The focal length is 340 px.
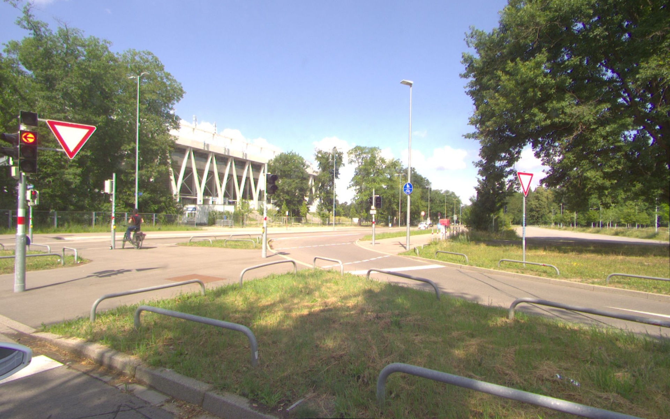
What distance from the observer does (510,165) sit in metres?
17.2

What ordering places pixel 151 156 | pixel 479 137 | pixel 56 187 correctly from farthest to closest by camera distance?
pixel 151 156
pixel 56 187
pixel 479 137

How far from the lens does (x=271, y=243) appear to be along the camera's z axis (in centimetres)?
2137

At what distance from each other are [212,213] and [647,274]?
64242 millimetres

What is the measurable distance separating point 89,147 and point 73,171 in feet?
119

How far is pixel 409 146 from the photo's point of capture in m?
18.2

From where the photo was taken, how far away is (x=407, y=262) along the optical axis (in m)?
13.4

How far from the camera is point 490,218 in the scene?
33737mm

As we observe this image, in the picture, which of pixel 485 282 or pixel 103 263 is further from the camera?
pixel 103 263

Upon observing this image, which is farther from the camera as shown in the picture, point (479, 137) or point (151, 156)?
point (151, 156)

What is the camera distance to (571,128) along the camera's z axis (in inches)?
704

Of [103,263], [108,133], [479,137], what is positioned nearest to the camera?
[103,263]

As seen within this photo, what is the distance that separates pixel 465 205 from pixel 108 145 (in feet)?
141

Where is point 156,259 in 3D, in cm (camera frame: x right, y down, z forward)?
(-615, 144, 1179)

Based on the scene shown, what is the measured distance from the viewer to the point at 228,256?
13086 millimetres

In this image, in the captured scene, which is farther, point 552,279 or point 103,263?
point 103,263

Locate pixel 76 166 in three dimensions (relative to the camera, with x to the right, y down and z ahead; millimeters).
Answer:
(-28417, -5240, 37666)

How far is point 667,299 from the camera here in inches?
283

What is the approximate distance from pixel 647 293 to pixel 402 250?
37.2ft

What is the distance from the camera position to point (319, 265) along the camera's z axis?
1107 cm

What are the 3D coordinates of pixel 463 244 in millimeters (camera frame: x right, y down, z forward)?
(7496, 1611, 20090)

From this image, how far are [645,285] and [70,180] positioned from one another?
4677cm

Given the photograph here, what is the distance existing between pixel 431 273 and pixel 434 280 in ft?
4.51
